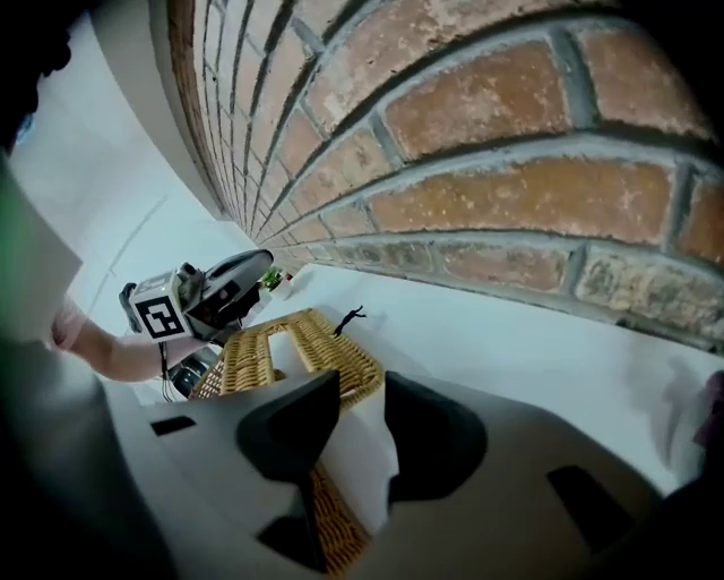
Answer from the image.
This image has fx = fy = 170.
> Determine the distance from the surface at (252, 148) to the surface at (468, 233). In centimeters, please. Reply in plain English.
Between the surface at (252, 148) and the surface at (468, 233), the distance is 36 centimeters.
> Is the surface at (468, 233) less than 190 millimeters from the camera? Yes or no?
Yes
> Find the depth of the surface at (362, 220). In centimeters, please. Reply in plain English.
The distance from the camera to the surface at (362, 220) is 20 centimeters.
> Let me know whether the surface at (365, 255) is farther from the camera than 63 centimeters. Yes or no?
No
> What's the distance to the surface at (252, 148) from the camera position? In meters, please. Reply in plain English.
The surface at (252, 148) appears at a camera distance of 0.22 meters.
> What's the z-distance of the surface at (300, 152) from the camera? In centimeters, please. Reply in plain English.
The depth of the surface at (300, 152) is 17 centimeters.
